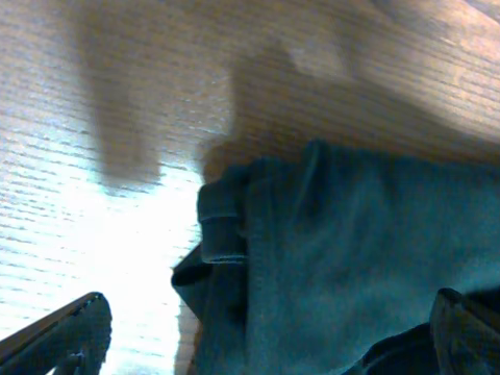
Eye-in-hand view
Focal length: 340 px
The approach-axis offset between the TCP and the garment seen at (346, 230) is 4.5 centimetres.
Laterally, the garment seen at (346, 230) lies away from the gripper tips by 3.4 centimetres to the right.
